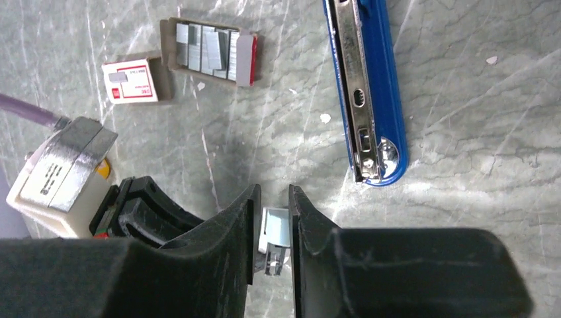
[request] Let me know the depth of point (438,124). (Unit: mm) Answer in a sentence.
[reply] In this image, the depth of point (438,124) is roughly 169 mm.
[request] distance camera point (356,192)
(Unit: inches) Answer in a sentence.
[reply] The z-distance from the camera to point (356,192) is 8.1 in.
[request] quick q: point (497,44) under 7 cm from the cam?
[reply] No
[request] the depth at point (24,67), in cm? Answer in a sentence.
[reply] Point (24,67) sits 36.8 cm from the camera.
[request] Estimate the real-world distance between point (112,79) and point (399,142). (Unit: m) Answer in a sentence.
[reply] The straight-line distance between point (112,79) and point (399,142) is 0.262 m.
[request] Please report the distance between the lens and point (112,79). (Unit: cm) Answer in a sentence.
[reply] Relative to the camera, point (112,79) sits at a depth of 27.1 cm.
